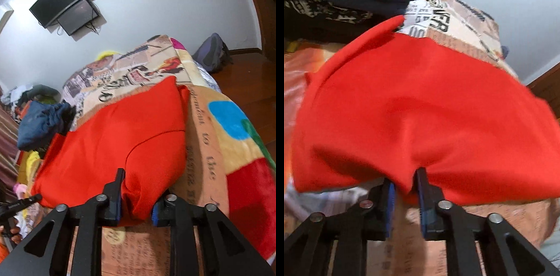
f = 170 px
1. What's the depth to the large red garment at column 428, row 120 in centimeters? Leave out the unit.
15.2
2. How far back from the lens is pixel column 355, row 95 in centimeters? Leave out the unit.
14.3
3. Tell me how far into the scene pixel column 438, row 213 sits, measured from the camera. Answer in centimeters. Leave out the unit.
7.6
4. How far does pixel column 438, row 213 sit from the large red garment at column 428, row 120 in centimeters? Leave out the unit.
9.3
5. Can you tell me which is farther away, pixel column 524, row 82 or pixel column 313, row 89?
pixel column 524, row 82
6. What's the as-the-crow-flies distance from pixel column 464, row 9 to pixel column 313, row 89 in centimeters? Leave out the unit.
72.5
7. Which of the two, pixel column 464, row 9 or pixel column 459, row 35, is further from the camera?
pixel column 464, row 9
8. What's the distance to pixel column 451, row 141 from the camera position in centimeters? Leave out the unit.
14.7
